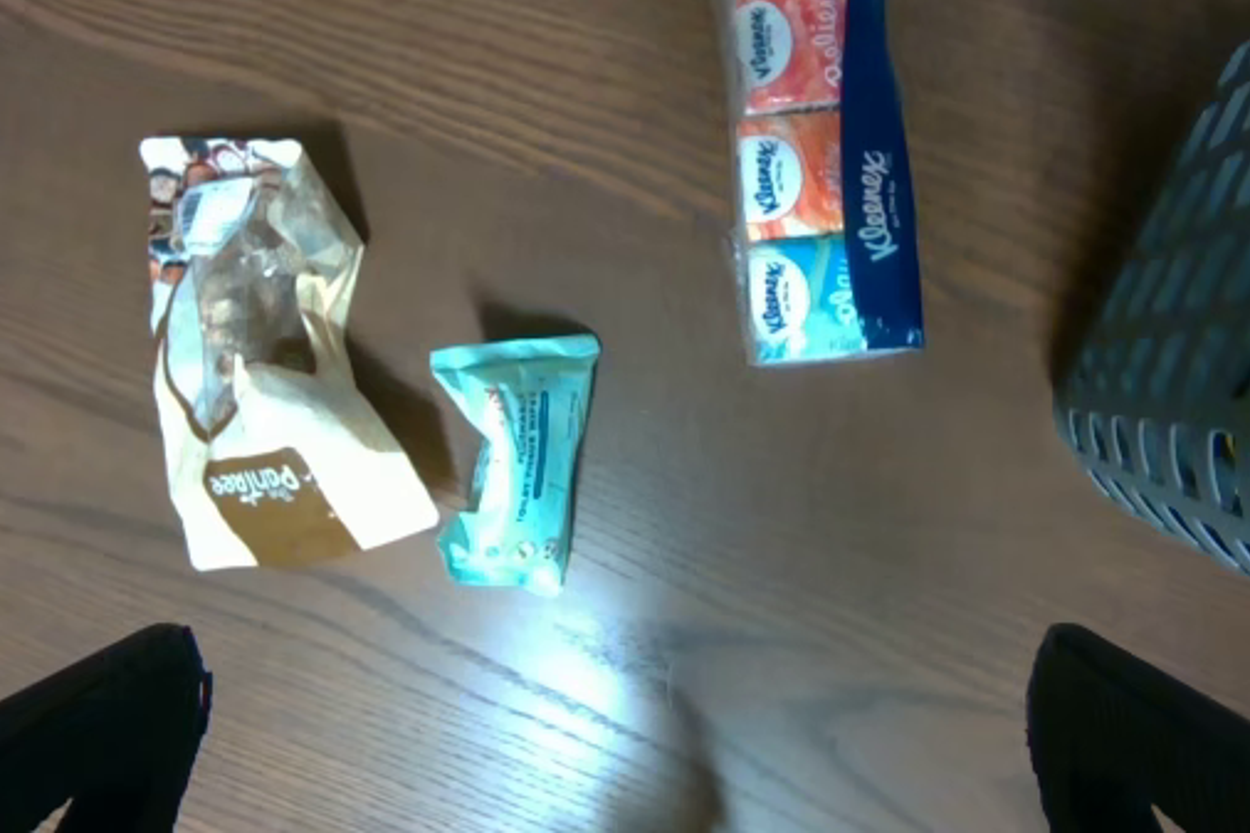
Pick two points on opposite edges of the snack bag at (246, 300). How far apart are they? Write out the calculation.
True size ≈ 22.6 cm
Edge pixels: (201, 139), (319, 560)
Apparent size = √((319 − 201)² + (560 − 139)²) = 437 px
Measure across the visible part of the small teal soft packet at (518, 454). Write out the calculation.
True size ≈ 11.9 cm
Edge pixels: (514, 342), (524, 587)
Apparent size = √((524 − 514)² + (587 − 342)²) = 245 px
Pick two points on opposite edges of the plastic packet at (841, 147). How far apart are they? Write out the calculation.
True size ≈ 7.1 cm
Edge pixels: (736, 155), (906, 143)
Apparent size = √((906 − 736)² + (155 − 143)²) = 170 px
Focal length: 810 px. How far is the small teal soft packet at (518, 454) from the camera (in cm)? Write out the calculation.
Distance = focal length × true size / apparent size = 810 × 11.9 / 245 = 39.3 cm
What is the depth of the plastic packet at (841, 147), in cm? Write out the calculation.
Distance = focal length × true size / apparent size = 810 × 7.1 / 170 = 33.8 cm
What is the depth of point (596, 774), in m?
0.42
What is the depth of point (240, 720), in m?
0.44
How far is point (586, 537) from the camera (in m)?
0.41
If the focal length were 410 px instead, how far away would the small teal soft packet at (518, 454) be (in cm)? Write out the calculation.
Distance = focal length × true size / apparent size = 410 × 11.9 / 245 = 19.9 cm
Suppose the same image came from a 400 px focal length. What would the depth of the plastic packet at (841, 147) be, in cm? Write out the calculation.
Distance = focal length × true size / apparent size = 400 × 7.1 / 170 = 16.7 cm
